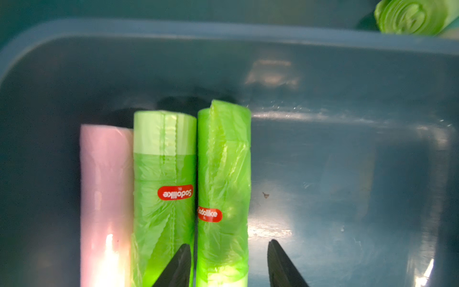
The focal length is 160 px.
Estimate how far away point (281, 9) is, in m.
0.149
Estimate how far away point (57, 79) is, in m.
0.092
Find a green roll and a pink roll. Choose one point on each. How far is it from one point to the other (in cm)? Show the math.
Green roll: at (223, 122), depth ~ 10.4 cm
Pink roll: at (106, 141), depth ~ 11.0 cm
Difference across the image ~ 8.2 cm
Depth difference = 11.0 - 10.4 = 0.6 cm
Distance = sqrt(difference across the image**2 + depth difference**2) = sqrt(8.2**2 + 0.6**2) = 8.2 cm
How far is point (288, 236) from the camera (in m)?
0.160
